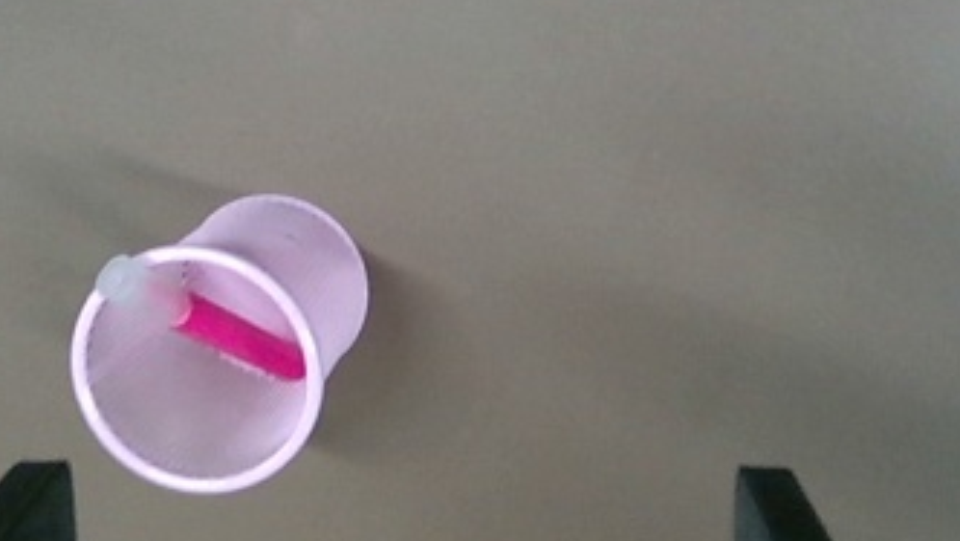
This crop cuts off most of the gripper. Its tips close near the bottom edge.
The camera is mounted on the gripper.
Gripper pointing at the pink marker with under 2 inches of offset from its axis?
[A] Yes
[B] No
B
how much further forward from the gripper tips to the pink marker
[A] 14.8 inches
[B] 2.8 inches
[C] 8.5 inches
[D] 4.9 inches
C
